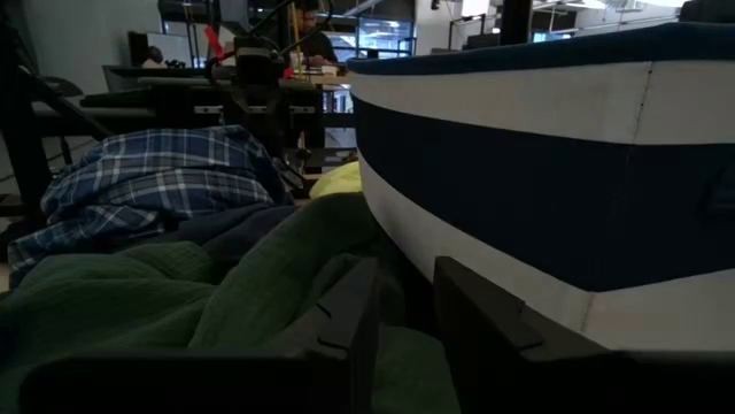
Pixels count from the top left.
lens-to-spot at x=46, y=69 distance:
354.1 cm
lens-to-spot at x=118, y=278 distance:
24.0 cm
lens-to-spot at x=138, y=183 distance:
37.7 cm
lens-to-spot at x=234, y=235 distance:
33.7 cm
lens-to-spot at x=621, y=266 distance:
15.3 cm
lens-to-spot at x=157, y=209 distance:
37.2 cm
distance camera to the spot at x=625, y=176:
13.9 cm
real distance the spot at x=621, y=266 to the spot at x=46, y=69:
487.5 cm
